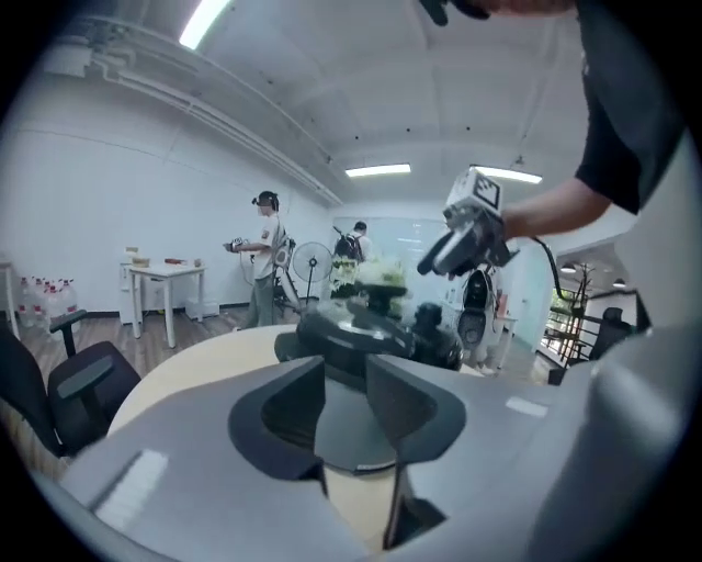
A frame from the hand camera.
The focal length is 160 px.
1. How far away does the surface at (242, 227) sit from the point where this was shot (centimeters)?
approximately 254 cm
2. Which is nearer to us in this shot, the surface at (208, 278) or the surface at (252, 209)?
the surface at (208, 278)
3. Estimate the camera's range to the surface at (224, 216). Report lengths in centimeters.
approximately 222 cm
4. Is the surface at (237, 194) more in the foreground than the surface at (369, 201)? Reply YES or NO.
YES
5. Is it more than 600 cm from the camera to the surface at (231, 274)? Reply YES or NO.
NO
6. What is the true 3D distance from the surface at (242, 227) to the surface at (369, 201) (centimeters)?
approximately 300 cm
